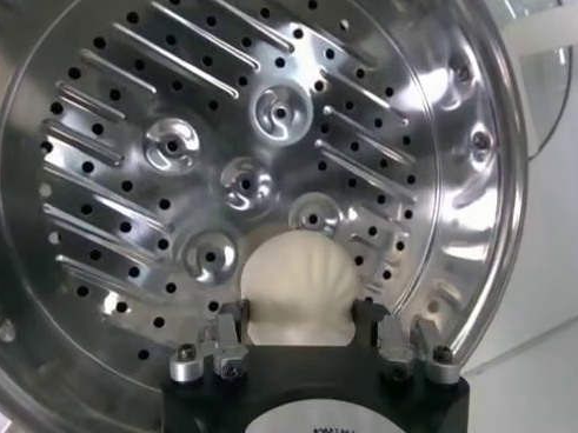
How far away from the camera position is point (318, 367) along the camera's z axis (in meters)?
0.152

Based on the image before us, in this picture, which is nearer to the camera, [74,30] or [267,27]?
[74,30]

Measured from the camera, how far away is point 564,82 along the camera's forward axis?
20.40 inches

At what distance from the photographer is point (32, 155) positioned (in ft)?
0.723

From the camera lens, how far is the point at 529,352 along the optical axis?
19.98 inches

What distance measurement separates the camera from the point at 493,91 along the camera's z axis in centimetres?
22.0

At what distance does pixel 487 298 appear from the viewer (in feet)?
0.717

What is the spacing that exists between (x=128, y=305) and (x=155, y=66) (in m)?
0.147

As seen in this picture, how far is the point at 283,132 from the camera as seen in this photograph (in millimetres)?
256

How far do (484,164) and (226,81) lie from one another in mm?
167

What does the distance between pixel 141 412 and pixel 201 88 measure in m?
0.191

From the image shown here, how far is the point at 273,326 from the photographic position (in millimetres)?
226

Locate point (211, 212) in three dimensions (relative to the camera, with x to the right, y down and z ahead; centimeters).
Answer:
(-4.9, -0.3, 24.8)

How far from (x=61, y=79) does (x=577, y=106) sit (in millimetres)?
604

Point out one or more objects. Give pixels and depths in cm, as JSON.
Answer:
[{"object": "pleated baozi", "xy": [299, 284], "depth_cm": 22.7}]

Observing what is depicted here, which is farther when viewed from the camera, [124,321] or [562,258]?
[562,258]

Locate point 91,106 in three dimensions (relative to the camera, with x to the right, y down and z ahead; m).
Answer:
(-0.116, -0.065, 0.227)

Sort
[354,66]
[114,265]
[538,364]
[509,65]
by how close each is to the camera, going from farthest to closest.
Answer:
[538,364] > [354,66] > [114,265] > [509,65]
